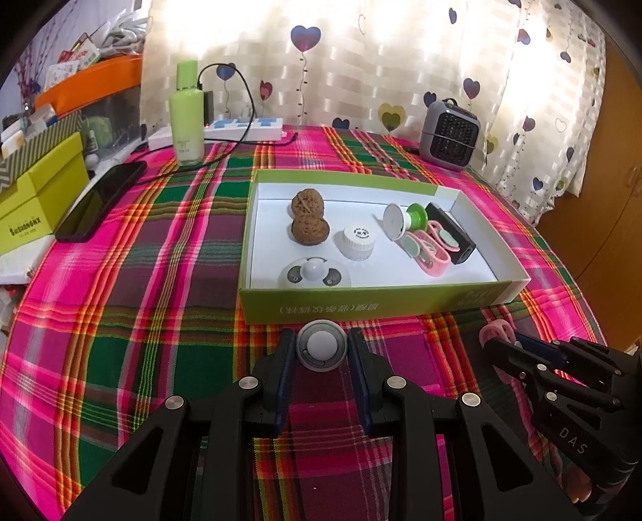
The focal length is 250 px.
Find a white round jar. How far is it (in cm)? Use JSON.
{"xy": [358, 243], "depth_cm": 18.3}
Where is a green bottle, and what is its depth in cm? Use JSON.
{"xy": [187, 116], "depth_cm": 23.6}
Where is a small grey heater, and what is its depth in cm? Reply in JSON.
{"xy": [450, 134], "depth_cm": 36.1}
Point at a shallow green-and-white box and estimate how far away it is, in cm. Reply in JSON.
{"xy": [373, 302], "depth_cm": 14.2}
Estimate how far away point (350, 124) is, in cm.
49.3
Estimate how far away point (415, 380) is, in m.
0.135
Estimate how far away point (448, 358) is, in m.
0.147
